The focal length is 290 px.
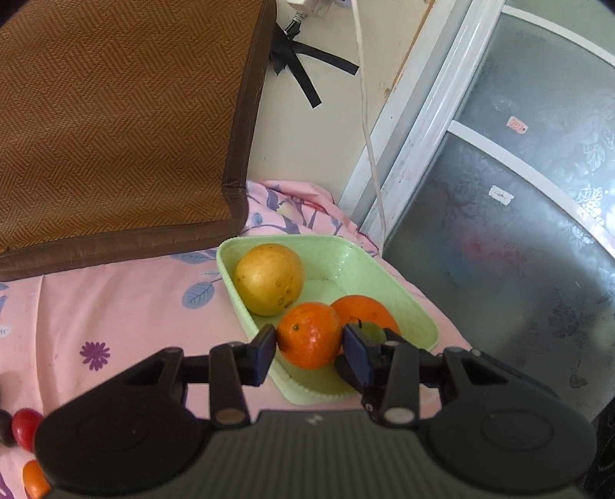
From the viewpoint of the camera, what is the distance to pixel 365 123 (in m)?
0.310

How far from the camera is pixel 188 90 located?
0.834 ft

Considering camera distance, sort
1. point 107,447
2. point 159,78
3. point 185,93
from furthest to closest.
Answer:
point 185,93 → point 159,78 → point 107,447

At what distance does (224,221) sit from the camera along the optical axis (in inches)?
13.81

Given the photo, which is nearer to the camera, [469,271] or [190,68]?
[190,68]

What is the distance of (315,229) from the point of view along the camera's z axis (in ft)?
1.511

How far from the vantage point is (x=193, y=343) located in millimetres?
211

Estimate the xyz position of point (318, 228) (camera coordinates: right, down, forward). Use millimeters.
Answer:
(7, -58, 462)

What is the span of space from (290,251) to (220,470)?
8.29 inches

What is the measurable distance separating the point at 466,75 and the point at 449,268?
1.126ft

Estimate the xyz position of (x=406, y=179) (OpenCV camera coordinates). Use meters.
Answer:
(0.165, -0.153, 0.480)

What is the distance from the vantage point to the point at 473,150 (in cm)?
39.1

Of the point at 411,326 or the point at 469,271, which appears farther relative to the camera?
the point at 469,271

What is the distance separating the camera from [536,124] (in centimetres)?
30.0

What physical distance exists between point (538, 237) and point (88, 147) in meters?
0.600

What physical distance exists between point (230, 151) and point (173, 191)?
8.9 centimetres

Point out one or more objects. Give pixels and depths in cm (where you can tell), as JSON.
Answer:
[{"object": "tomato", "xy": [371, 332]}, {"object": "yellow fruit", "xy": [268, 278], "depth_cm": 22.6}, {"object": "light green tray", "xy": [338, 261], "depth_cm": 33.7}, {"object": "orange mandarin", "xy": [307, 334], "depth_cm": 13.7}, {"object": "brown woven mat", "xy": [115, 114], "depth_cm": 21.8}, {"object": "frosted glass door", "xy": [499, 230]}]

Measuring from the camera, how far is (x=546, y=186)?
0.308 meters
